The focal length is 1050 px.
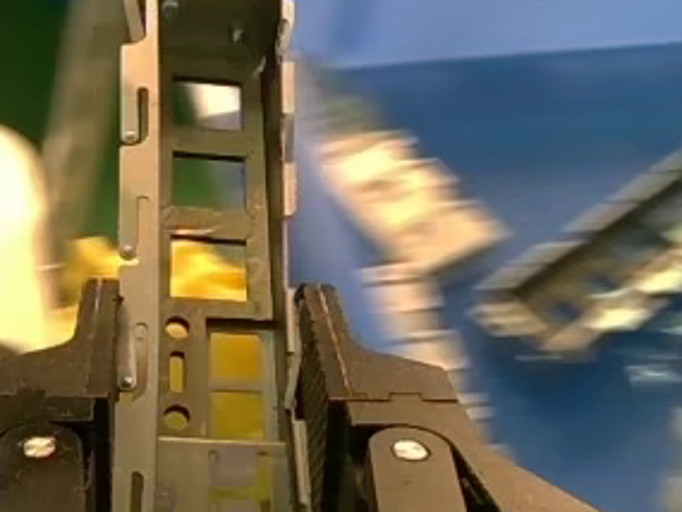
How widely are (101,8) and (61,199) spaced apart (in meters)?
0.153

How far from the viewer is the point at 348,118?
1.292ft

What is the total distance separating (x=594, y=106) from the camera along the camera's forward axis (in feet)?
1.426

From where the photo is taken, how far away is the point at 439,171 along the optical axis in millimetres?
393

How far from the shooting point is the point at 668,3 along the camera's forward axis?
46.0cm

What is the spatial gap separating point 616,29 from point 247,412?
356mm

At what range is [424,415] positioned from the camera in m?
0.119

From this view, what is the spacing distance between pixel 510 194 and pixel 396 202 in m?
0.050

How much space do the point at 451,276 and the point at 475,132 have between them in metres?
0.079

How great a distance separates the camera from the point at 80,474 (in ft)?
0.335

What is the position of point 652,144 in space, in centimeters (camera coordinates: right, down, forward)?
(11.5, -4.2, 42.4)

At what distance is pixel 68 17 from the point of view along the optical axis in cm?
231.5

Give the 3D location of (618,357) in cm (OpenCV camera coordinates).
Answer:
(8.5, 3.3, 34.7)

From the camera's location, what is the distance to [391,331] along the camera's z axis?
1.048 ft

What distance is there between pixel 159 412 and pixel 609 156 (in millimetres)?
311

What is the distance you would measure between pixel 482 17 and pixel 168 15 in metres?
0.287

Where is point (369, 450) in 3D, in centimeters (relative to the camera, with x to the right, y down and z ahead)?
(0.3, 2.0, 11.0)

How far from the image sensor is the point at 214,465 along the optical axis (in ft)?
0.434
